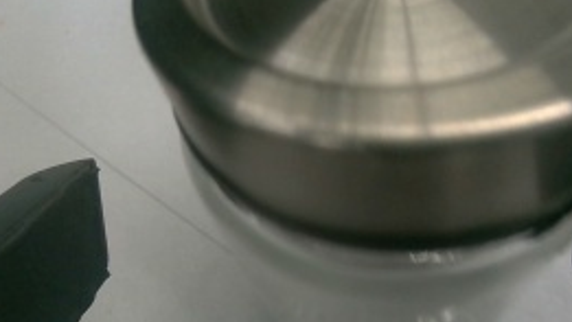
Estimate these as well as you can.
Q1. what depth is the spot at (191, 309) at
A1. about 14.9 cm

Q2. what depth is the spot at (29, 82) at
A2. about 21.6 cm

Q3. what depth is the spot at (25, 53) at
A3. about 22.7 cm

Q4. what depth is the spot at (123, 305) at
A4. about 15.3 cm

